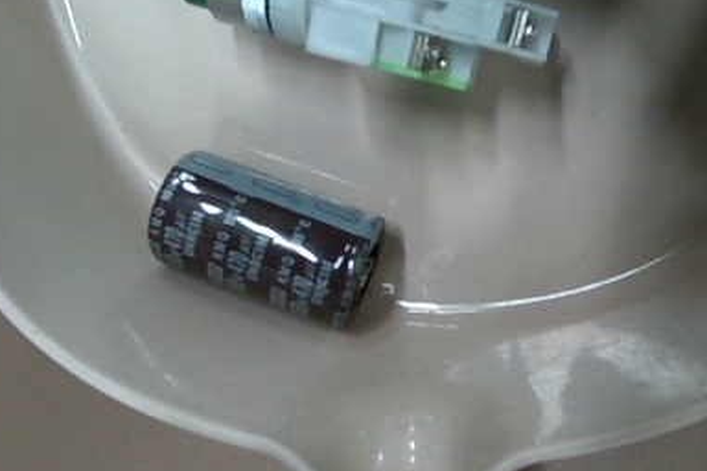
Swinging the camera right or left would put the dustpan farther from the centre of view. Which is it? Answer: left
Which half of the photo should I crop off to keep the dustpan, left or right? Answer: left
